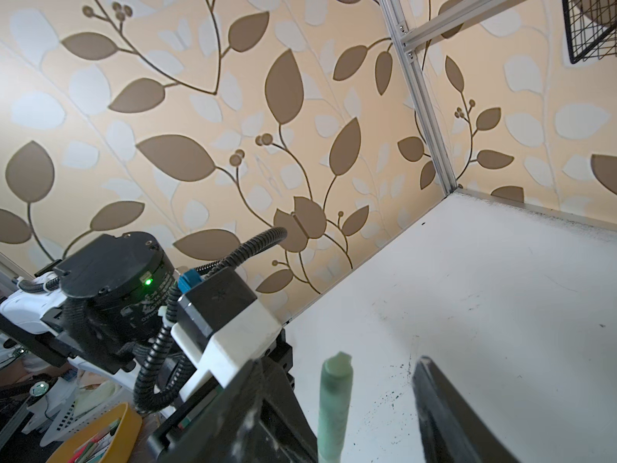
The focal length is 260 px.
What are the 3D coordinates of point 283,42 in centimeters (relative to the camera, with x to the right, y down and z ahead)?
(-5.8, -42.0, 61.8)

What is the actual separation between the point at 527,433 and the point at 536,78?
53.6cm

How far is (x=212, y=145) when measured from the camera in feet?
2.14

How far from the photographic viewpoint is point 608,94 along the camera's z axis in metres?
0.35

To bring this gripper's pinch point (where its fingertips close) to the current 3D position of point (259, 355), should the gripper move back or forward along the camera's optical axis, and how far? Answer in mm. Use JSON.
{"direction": "forward", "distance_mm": 40}

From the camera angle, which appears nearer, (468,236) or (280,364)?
(280,364)

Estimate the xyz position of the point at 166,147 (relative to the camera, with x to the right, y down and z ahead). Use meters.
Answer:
(-0.326, -0.183, 0.633)

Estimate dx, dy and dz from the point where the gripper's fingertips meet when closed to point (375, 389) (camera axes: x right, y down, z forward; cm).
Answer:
(11.0, 21.5, 36.2)

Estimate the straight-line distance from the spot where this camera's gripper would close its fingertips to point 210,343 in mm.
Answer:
68

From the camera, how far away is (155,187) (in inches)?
25.76

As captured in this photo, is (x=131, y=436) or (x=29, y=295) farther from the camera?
(x=131, y=436)

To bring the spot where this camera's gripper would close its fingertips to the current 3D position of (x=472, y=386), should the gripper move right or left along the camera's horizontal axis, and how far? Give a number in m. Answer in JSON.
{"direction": "right", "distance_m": 0.237}

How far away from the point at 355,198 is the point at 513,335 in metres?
0.51

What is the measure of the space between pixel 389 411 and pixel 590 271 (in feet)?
1.30

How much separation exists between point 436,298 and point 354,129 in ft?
1.53

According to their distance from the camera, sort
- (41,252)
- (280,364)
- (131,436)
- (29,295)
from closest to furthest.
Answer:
(280,364)
(29,295)
(41,252)
(131,436)

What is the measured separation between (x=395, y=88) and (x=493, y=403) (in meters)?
0.71

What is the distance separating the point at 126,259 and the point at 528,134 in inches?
27.54

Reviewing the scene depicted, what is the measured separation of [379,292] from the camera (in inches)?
24.83

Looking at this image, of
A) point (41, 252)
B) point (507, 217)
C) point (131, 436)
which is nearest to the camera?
point (507, 217)

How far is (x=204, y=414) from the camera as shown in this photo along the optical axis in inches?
2.93

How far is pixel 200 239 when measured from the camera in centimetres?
71.6

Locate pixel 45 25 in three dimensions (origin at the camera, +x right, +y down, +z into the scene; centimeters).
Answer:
(-48.7, -35.9, 53.1)

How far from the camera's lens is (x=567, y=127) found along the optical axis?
1.398 feet

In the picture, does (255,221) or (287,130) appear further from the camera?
(255,221)

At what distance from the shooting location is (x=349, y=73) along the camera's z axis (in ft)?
2.20

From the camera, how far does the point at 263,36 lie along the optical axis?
1.989 feet
